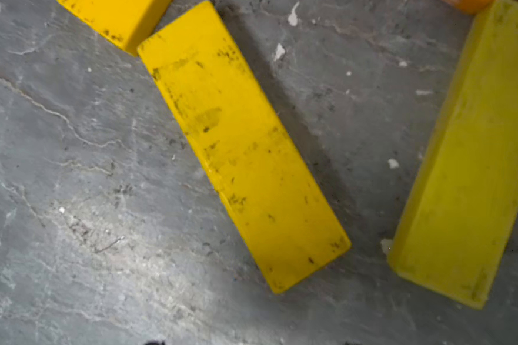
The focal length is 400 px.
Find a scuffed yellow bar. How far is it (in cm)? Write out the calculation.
Pixel: (241, 144)
Edges: (171, 24), (315, 271)
Span in pixels = √((315 - 171)² + (271 - 24)²) = 286 px
Real span ≈ 9.0 cm
Distance = focal length × real span / span in pixels = 400 × 9.0 / 286 = 12.6 cm
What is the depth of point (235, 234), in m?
0.144
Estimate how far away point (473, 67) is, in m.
0.125
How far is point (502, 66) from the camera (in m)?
0.125
